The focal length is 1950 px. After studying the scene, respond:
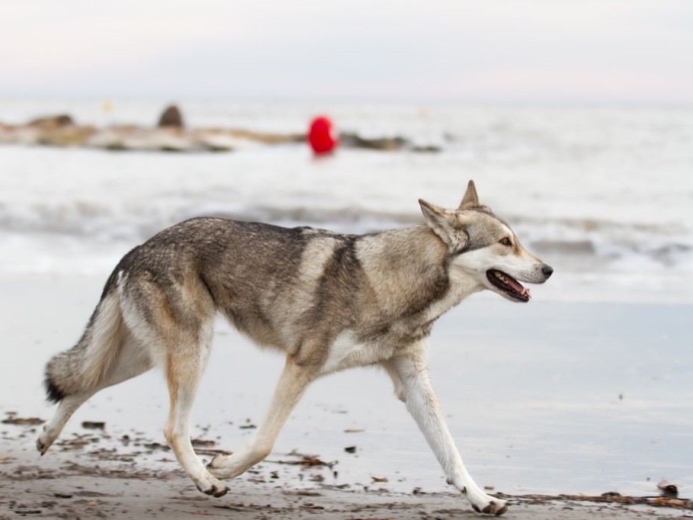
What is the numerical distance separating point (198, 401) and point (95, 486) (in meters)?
3.41

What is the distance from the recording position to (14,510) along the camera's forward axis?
8423 mm

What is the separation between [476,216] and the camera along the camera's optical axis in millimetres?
9605

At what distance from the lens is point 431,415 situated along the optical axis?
31.7 ft

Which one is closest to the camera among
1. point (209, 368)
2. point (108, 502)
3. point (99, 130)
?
point (108, 502)

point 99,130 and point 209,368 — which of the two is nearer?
point 209,368

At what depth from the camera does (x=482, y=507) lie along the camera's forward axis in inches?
354

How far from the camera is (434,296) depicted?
9.57 meters

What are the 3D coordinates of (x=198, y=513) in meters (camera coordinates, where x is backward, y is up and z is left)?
(-8.81, -1.14, 0.67)

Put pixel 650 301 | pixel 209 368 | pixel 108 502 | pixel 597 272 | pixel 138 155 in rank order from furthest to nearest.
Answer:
pixel 138 155
pixel 597 272
pixel 650 301
pixel 209 368
pixel 108 502

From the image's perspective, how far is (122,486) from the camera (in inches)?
370

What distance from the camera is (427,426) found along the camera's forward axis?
964cm

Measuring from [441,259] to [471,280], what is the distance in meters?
0.18

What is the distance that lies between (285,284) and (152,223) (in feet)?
72.0

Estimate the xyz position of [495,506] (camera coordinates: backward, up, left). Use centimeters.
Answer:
(-898, -113, -68)

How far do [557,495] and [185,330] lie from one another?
6.59ft

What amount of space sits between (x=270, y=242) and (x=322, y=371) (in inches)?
35.3

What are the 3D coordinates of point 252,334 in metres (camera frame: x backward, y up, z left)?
(-10.09, -0.38, 0.48)

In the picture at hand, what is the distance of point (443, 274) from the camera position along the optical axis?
31.3 ft

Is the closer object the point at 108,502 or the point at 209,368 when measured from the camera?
the point at 108,502

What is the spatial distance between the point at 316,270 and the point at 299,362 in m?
0.55

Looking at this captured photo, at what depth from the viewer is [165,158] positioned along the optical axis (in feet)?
193

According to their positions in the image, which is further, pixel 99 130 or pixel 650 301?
pixel 99 130
